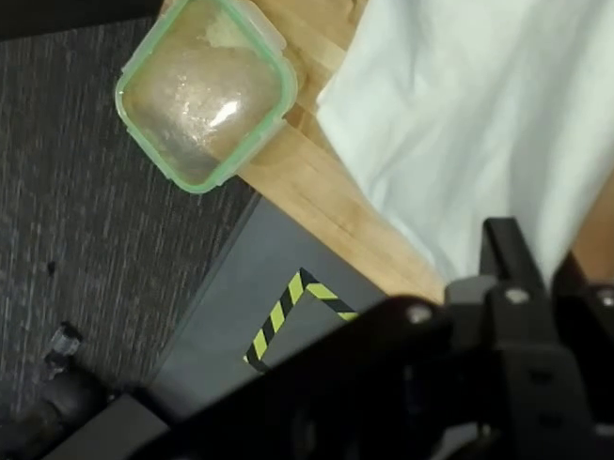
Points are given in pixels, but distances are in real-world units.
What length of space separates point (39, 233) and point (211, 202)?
32.59 inches

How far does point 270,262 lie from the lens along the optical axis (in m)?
2.199

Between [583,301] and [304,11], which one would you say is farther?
[304,11]

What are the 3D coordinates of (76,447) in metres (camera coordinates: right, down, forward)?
(-0.786, 0.752, 2.578)

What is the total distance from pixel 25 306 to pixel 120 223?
722 mm

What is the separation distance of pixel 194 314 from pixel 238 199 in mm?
510

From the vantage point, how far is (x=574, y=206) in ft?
0.469

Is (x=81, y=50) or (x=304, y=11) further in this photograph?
(x=81, y=50)

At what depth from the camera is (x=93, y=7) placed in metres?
1.013

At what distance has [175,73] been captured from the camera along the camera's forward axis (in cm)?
73.7

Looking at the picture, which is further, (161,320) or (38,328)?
(38,328)

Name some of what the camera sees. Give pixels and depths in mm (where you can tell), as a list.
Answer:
- pale fabric [542, 42]
- green-rimmed lidded container [208, 88]: 741 mm

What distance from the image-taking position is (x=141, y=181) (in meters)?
2.340

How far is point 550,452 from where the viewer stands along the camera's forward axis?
7.8 cm

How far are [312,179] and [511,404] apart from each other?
0.670m

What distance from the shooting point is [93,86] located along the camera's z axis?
226.7cm

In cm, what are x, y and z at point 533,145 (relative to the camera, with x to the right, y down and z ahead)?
(5.2, -1.9, 15.2)

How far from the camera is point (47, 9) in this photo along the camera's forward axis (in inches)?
37.14
